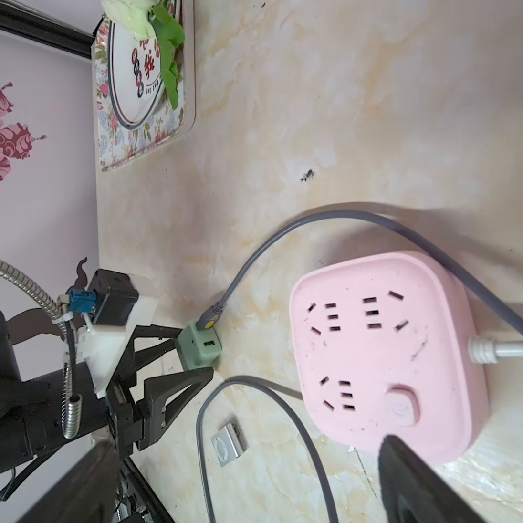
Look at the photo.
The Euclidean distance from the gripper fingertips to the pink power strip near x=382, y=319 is 10 cm.
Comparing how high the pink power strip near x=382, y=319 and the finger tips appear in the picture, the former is higher.
